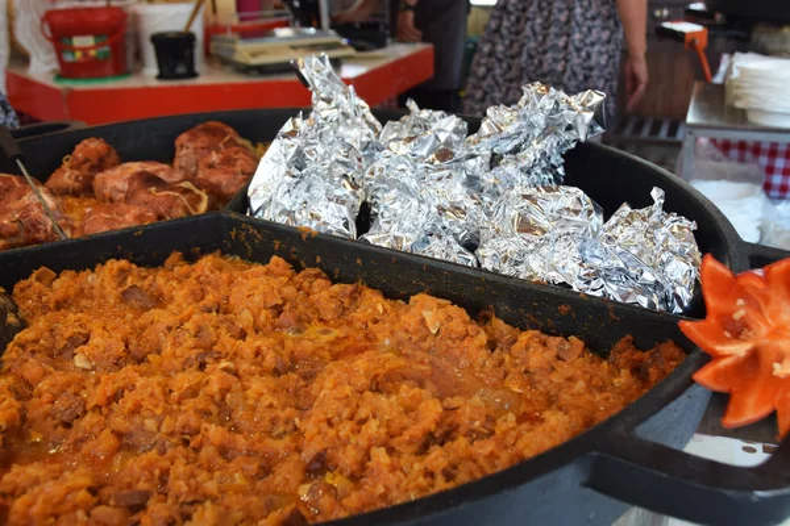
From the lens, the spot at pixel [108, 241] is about 1.91 metres away.
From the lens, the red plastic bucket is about 3.01 metres away.
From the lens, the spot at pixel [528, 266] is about 1.74 metres away.
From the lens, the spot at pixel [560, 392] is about 1.61 metres away.
